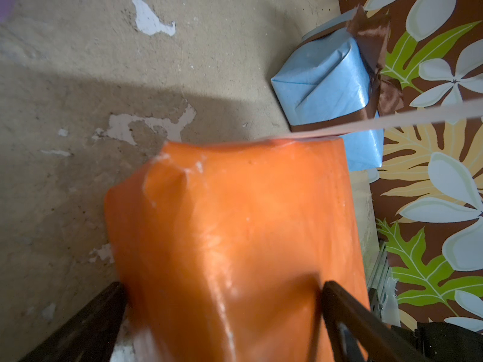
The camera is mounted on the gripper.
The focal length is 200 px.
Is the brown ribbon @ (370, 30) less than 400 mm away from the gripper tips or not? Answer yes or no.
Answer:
yes
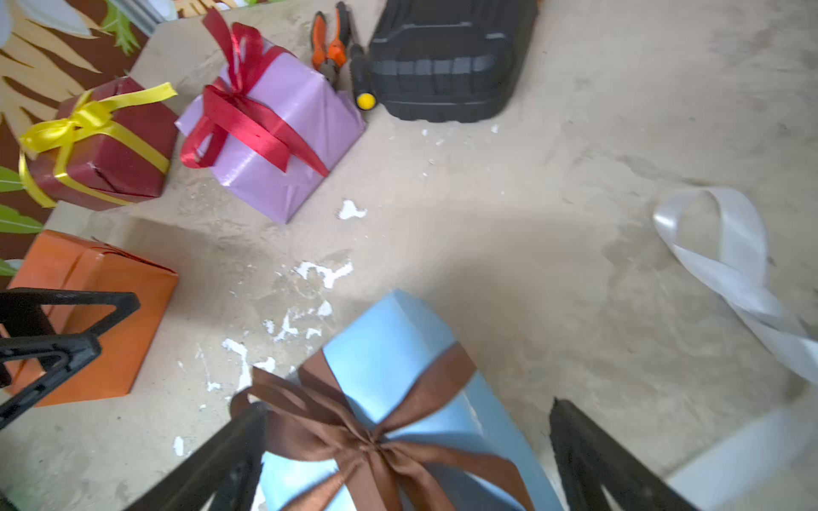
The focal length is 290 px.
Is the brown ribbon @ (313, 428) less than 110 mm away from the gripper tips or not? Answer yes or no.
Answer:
yes
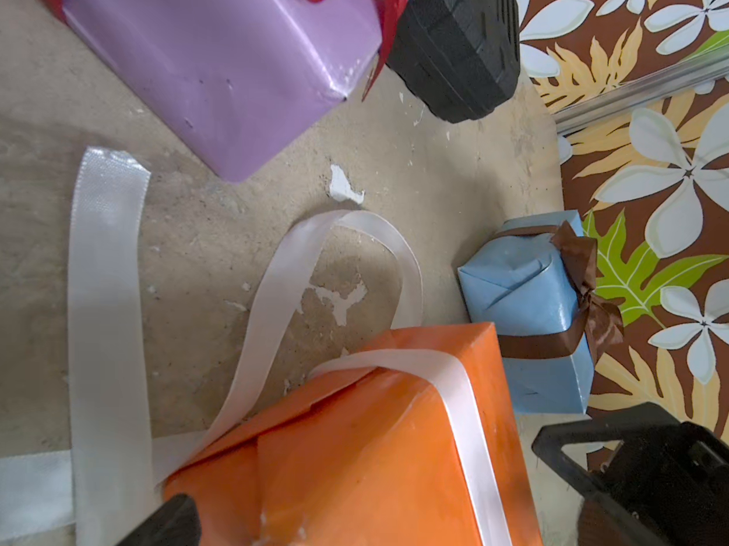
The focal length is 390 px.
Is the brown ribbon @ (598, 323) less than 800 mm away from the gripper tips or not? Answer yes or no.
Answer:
yes
